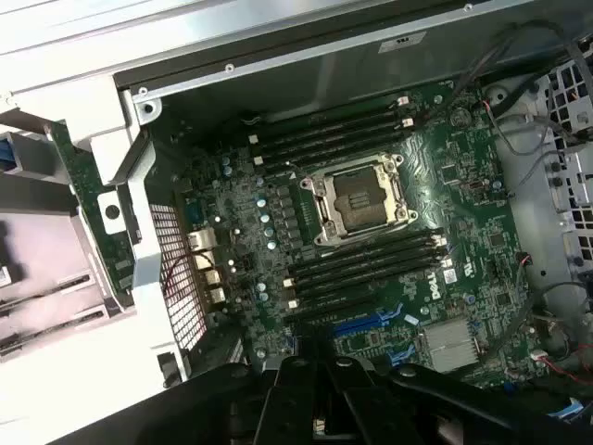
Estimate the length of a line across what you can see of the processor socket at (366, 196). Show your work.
True span ≈ 8.3 cm
Endpoints: (317, 210), (400, 188)
Span in pixels = √((400 − 317)² + (210 − 188)²) = 86 px
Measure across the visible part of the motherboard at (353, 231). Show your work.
True span ≈ 24.7 cm
Endpoints: (330, 109), (377, 360)
Span in pixels = √((377 − 330)² + (360 − 109)²) = 255 px
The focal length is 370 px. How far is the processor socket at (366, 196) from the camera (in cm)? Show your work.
Depth = focal length × true span / span in pixels = 370 × 8.3 / 86 = 35.7 cm
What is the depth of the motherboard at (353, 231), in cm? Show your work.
Depth = focal length × true span / span in pixels = 370 × 24.7 / 255 = 35.8 cm
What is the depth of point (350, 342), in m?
0.355
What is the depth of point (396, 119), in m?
0.345
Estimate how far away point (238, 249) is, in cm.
35.3
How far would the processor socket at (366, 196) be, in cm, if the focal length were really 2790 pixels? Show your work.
Depth = focal length × true span / span in pixels = 2790 × 8.3 / 86 = 269.3 cm
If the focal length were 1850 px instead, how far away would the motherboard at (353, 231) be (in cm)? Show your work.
Depth = focal length × true span / span in pixels = 1850 × 24.7 / 255 = 179.2 cm
